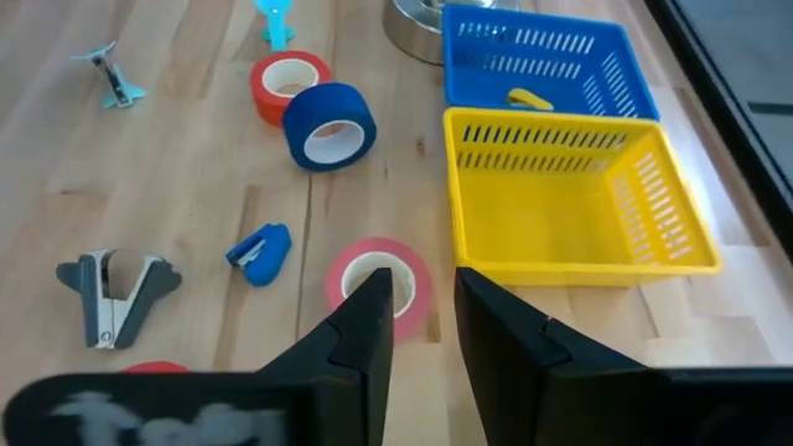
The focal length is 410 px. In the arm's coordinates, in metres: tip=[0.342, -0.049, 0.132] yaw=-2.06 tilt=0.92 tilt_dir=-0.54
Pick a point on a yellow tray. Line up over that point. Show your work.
Yellow tray: at (574, 211)
Going straight down, the gripper lands at: (397, 388)
Error right in the image: about 0.134 m
Error up in the image: about 0.126 m
Image right, in the arm's axes = (cos(yaw), sin(yaw)) = (cos(-2.06), sin(-2.06)) = (-0.470, -0.883)
Image up, in the arm's axes = (-sin(yaw), cos(yaw)) = (0.883, -0.470)
Move = error right * image right + error up * image up = 0.134 * (-0.470, -0.883) + 0.126 * (0.883, -0.470) = (0.048, -0.178) m
Target = tip + move = (0.342, -0.049) + (0.048, -0.178) = (0.390, -0.227) m
Distance to move = sqrt(0.048^2 + (-0.178)^2) = 0.184 m
Lined up to begin with (within 0.02 m)? 0.184 >= 0.02, so no
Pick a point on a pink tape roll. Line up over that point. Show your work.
Pink tape roll: at (376, 253)
Going straight down, the gripper lands at: (397, 388)
Error right in the image: about -0.014 m
Error up in the image: about 0.072 m
Image right, in the arm's axes = (cos(yaw), sin(yaw)) = (cos(-2.06), sin(-2.06)) = (-0.470, -0.883)
Image up, in the arm's axes = (-sin(yaw), cos(yaw)) = (0.883, -0.470)
Move = error right * image right + error up * image up = -0.014 * (-0.470, -0.883) + 0.072 * (0.883, -0.470) = (0.070, -0.021) m
Target = tip + move = (0.342, -0.049) + (0.070, -0.021) = (0.412, -0.070) m
Distance to move = sqrt(0.070^2 + (-0.021)^2) = 0.073 m
Lined up to begin with (within 0.02 m)? 0.073 >= 0.02, so no
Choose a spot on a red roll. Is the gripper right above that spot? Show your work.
Red roll: at (290, 68)
Going straight down, the gripper lands at: (397, 388)
Error right in the image: about -0.086 m
Error up in the image: about 0.232 m
Image right, in the arm's axes = (cos(yaw), sin(yaw)) = (cos(-2.06), sin(-2.06)) = (-0.470, -0.883)
Image up, in the arm's axes = (-sin(yaw), cos(yaw)) = (0.883, -0.470)
Move = error right * image right + error up * image up = -0.086 * (-0.470, -0.883) + 0.232 * (0.883, -0.470) = (0.245, -0.033) m
Target = tip + move = (0.342, -0.049) + (0.245, -0.033) = (0.587, -0.082) m
Distance to move = sqrt(0.245^2 + (-0.033)^2) = 0.247 m
Lined up (within 0.02 m)? 0.247 >= 0.02, so no
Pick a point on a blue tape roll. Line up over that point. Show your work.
Blue tape roll: at (328, 105)
Going straight down, the gripper lands at: (397, 388)
Error right in the image: about -0.047 m
Error up in the image: about 0.154 m
Image right, in the arm's axes = (cos(yaw), sin(yaw)) = (cos(-2.06), sin(-2.06)) = (-0.470, -0.883)
Image up, in the arm's axes = (-sin(yaw), cos(yaw)) = (0.883, -0.470)
Move = error right * image right + error up * image up = -0.047 * (-0.470, -0.883) + 0.154 * (0.883, -0.470) = (0.158, -0.031) m
Target = tip + move = (0.342, -0.049) + (0.158, -0.031) = (0.500, -0.080) m
Distance to move = sqrt(0.158^2 + (-0.031)^2) = 0.161 m
Lined up to begin with (within 0.02 m)? 0.161 >= 0.02, so no
